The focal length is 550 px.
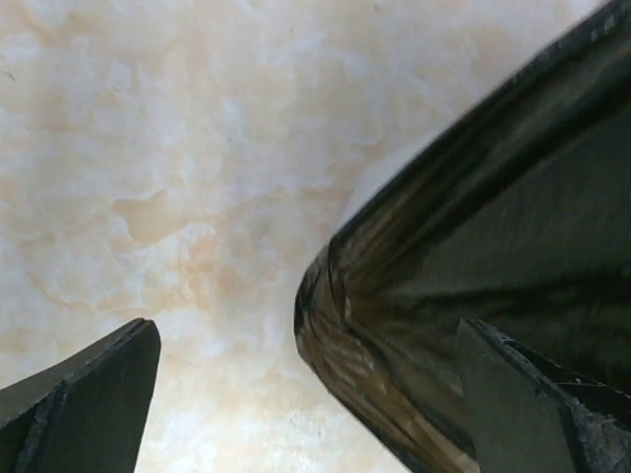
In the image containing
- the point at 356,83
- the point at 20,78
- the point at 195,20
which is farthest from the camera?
the point at 356,83

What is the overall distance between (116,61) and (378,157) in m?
0.168

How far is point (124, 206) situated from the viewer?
304mm

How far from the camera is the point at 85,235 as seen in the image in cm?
29.6

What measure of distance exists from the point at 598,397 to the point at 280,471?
276 mm

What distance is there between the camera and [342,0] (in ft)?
1.177

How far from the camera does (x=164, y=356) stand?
309 mm

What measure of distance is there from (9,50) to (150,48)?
0.236 ft

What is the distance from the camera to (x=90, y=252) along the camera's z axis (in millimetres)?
297

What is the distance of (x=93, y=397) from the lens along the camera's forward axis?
102 millimetres

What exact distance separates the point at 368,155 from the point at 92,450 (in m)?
0.287

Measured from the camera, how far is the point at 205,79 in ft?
1.061

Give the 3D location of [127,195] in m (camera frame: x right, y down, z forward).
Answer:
(-0.105, -0.023, 0.305)

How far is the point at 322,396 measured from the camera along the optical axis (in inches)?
13.51

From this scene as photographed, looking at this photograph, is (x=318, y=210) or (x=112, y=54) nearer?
(x=112, y=54)

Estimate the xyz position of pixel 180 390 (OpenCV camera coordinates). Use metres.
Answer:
(-0.078, 0.089, 0.312)

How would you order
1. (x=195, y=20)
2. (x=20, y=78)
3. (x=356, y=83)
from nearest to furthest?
(x=20, y=78), (x=195, y=20), (x=356, y=83)

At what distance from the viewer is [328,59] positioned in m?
0.354

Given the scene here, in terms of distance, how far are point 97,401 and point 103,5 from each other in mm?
266

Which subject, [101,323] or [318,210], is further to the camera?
[318,210]

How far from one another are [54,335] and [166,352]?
60 millimetres

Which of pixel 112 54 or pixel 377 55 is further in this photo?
pixel 377 55

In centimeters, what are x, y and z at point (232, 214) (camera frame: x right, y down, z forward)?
(-5.0, -1.3, 32.7)
